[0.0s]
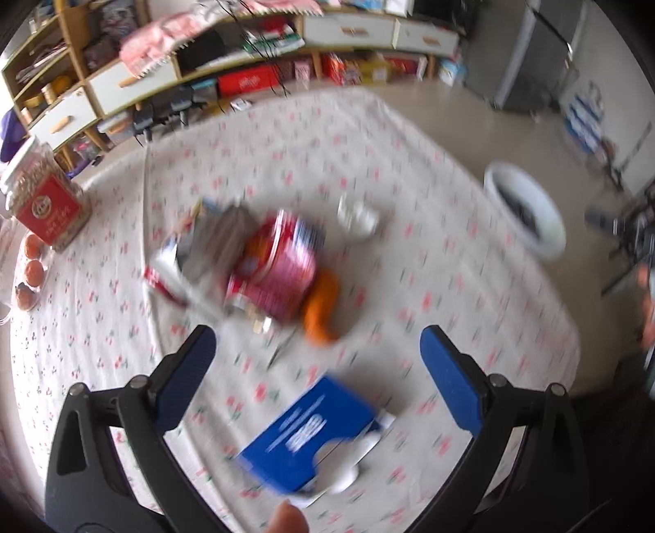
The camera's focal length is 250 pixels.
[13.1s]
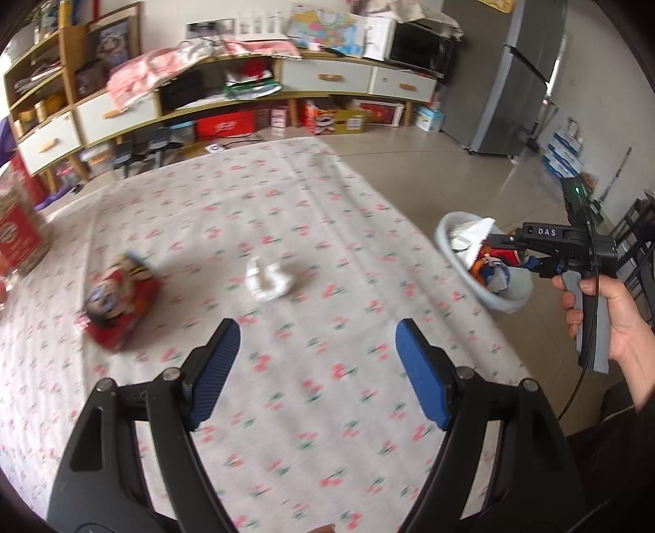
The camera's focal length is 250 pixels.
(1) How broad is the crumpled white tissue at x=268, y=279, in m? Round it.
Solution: 0.04m
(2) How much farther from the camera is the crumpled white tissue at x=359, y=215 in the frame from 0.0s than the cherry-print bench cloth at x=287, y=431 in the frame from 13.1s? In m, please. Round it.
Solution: 0.07m
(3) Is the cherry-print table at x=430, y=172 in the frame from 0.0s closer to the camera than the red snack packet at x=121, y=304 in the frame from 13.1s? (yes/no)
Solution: No
